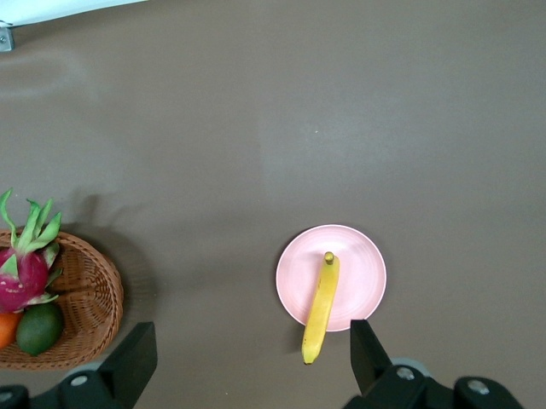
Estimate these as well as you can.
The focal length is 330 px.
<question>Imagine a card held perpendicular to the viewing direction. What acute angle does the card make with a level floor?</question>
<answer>Approx. 5 degrees</answer>
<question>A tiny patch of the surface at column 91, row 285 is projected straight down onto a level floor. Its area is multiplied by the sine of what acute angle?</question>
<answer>Approx. 89 degrees</answer>
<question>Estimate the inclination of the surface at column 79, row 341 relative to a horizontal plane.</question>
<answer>Approx. 48 degrees</answer>
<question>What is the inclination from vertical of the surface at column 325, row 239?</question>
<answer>Approx. 82 degrees</answer>
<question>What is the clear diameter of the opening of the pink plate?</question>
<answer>Approx. 18 centimetres</answer>
